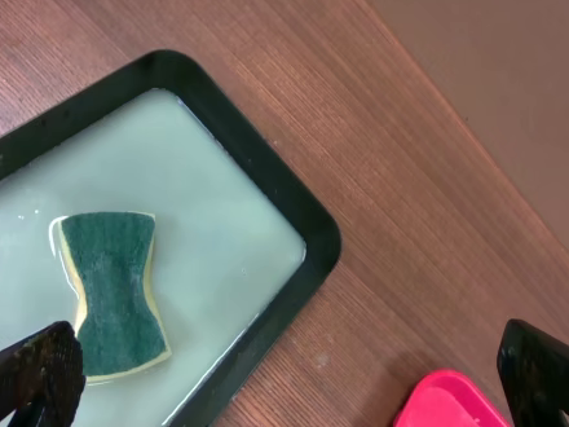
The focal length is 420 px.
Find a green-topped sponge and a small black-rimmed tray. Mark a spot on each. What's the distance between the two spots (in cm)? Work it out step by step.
Green-topped sponge: pixel (106, 240), depth ≈ 23.3 cm
Small black-rimmed tray: pixel (173, 159), depth ≈ 29.7 cm
Gap in the image plane ≈ 5.4 cm
Depth gap = 29.7 - 23.3 = 6.4 cm
Total distance = √(gap in the image plane² + depth gap²) = √(5.4² + 6.4²) = 8.4 cm
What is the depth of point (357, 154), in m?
0.385
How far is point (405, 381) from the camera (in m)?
0.336
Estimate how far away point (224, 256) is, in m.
0.293
